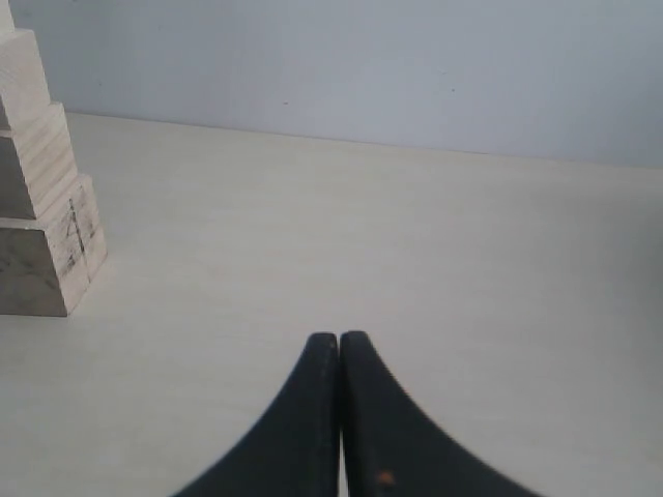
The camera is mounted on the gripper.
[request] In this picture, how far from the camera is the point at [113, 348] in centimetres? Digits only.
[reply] 35.7
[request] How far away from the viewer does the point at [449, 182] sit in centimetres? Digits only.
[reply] 60.9
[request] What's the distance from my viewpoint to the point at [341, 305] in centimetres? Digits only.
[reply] 41.0
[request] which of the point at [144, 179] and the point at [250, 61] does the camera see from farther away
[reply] point at [250, 61]
